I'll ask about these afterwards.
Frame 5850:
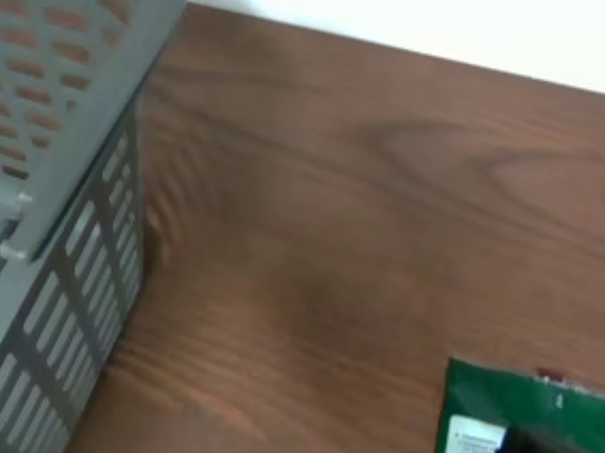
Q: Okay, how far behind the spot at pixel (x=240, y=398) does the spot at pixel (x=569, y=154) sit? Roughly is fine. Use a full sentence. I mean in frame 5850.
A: Relative to the spot at pixel (x=240, y=398), the spot at pixel (x=569, y=154) is further back by 12 cm.
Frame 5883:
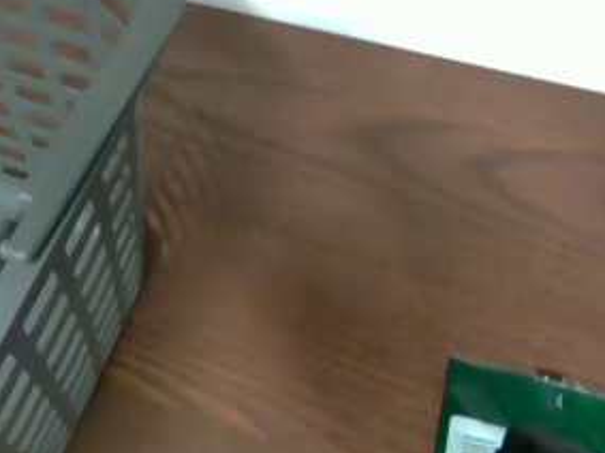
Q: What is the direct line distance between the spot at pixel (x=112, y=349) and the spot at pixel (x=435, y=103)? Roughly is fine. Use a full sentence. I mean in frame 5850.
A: A straight line from the spot at pixel (x=112, y=349) to the spot at pixel (x=435, y=103) would be 33 cm long.
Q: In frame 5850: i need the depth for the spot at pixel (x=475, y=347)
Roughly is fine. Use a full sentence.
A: The range from the camera to the spot at pixel (x=475, y=347) is 50 cm.
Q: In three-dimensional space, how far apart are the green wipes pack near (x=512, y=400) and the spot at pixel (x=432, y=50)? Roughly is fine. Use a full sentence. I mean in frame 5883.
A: As the crow flies, the green wipes pack near (x=512, y=400) to the spot at pixel (x=432, y=50) is 30 cm.
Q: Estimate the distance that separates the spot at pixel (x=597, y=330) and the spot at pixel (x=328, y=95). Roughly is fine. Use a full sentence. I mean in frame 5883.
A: Measured point to point, the spot at pixel (x=597, y=330) and the spot at pixel (x=328, y=95) are 27 cm apart.
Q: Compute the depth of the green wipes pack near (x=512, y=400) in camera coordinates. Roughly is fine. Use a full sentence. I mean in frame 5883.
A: In camera coordinates, the green wipes pack near (x=512, y=400) has a depth of 48 cm.
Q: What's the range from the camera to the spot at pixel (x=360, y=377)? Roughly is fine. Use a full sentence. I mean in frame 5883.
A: The spot at pixel (x=360, y=377) appears at a camera distance of 48 cm.
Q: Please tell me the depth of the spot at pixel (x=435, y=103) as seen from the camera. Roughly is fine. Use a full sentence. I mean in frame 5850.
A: The spot at pixel (x=435, y=103) lies at roughly 60 cm from the camera.
